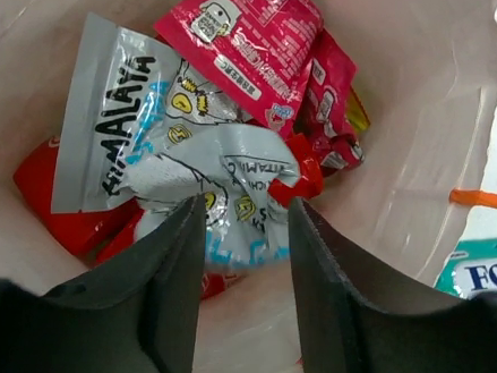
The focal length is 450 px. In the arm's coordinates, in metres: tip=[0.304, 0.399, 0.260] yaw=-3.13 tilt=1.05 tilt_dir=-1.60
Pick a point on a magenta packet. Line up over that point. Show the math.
Magenta packet: at (247, 34)
Going straight down, the gripper lands at: (237, 214)
Error right in the picture ≈ 0.005 m
Error up in the picture ≈ 0.097 m
Picture right, in the arm's axes = (cos(yaw), sin(yaw)) = (cos(-3.13), sin(-3.13)) = (-1.000, -0.012)
Picture up, in the arm's axes = (-sin(yaw), cos(yaw)) = (0.012, -1.000)
Move = error right · picture right + error up · picture up = 0.005 · (-1.000, -0.012) + 0.097 · (0.012, -1.000) = (-0.004, -0.097) m
Target = tip + move = (0.304, 0.399) + (-0.004, -0.097) = (0.300, 0.302) m
Distance to move = √((-0.004)² + (-0.097)²) = 0.097 m
Lined up before the move (within 0.02 m)? 0.097 ≥ 0.02, so no
